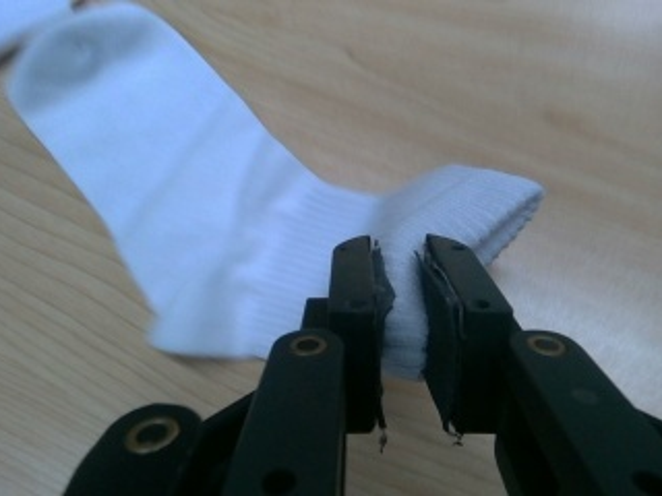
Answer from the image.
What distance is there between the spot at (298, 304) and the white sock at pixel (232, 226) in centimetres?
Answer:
about 4.4 centimeters
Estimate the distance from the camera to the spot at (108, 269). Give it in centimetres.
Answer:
about 19.7 centimeters
